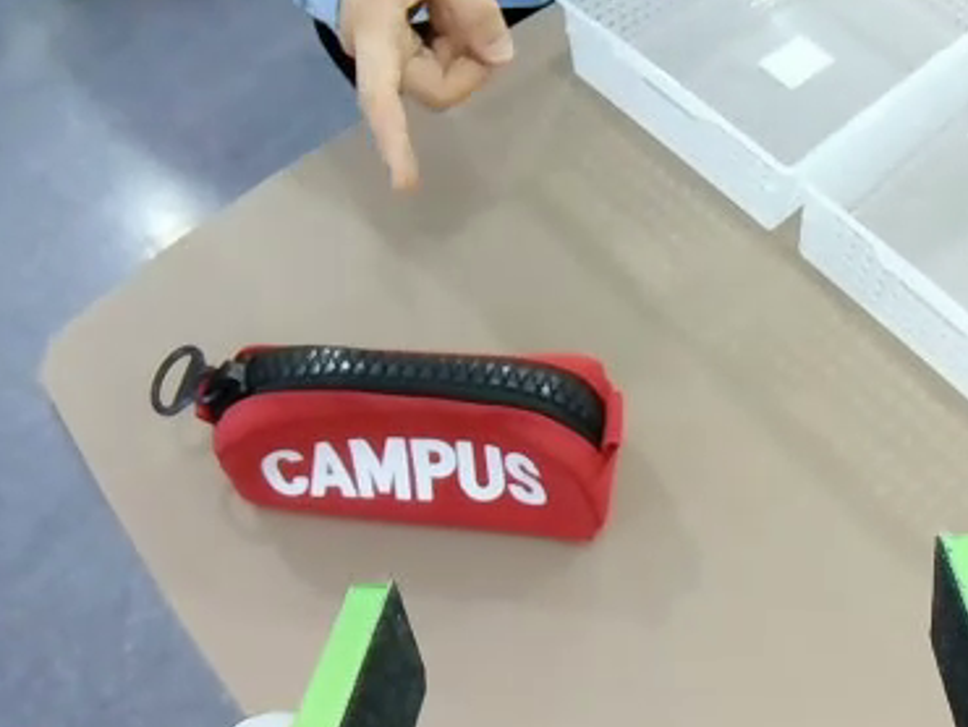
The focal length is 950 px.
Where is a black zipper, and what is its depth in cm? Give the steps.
Location: (540, 390)
Endpoints: (208, 378), (605, 405)
Size in pixels = √((605 - 208)² + (405 - 378)²) = 398 px
Actual size ≈ 20.0 cm
Distance from the camera = focal length × actual size / size in pixels = 950 × 20.0 / 398 = 47.7 cm
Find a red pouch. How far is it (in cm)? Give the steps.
Location: (325, 430)
Endpoints: (216, 432), (616, 450)
Size in pixels = √((616 - 216)² + (450 - 432)²) = 400 px
Actual size ≈ 19.9 cm
Distance from the camera = focal length × actual size / size in pixels = 950 × 19.9 / 400 = 47.3 cm
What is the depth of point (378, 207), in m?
0.613
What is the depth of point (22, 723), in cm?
124.3
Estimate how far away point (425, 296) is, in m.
0.578
